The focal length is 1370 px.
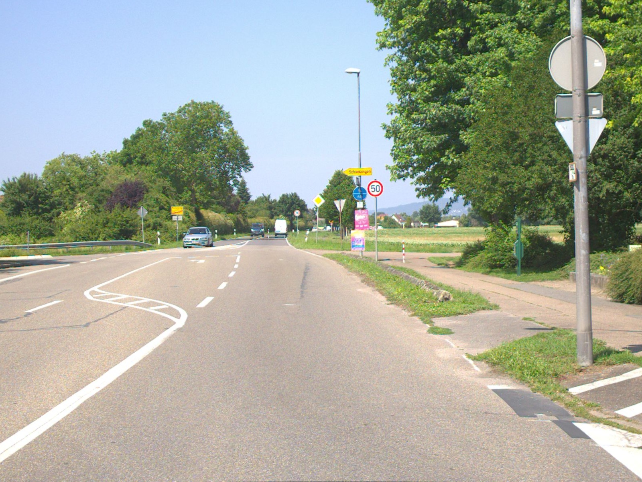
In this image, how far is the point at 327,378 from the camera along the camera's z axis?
13.9 m

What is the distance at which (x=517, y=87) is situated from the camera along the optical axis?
153 feet

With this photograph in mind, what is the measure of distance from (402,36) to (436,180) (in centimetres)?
565

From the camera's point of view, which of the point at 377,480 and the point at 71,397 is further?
the point at 71,397

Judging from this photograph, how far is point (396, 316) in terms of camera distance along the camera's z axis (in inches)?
853

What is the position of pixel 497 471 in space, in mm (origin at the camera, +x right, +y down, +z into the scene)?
(1103, 1431, 8582)

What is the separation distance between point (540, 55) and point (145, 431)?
37.0 m

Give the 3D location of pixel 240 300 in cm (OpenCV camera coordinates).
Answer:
(-148, 109, 2544)

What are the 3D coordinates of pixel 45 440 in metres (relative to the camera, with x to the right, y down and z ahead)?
(-1.94, 1.40, 9.73)

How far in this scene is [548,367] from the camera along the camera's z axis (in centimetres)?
1388

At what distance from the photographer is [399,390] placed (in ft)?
42.2

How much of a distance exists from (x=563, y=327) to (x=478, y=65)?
32549 millimetres

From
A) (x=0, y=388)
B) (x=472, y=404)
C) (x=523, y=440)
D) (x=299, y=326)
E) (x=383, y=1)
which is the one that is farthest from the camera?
(x=383, y=1)

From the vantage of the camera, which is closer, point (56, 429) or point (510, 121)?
point (56, 429)

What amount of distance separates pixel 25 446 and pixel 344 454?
218cm

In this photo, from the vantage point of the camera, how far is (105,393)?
1233 cm

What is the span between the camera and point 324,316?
21608mm

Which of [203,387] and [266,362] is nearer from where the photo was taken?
[203,387]

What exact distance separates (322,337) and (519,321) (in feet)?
12.6

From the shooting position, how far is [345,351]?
1643 cm

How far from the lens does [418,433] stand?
10.2m

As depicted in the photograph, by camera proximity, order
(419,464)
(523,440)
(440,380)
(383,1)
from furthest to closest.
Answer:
1. (383,1)
2. (440,380)
3. (523,440)
4. (419,464)

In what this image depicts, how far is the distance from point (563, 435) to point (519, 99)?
31.5m
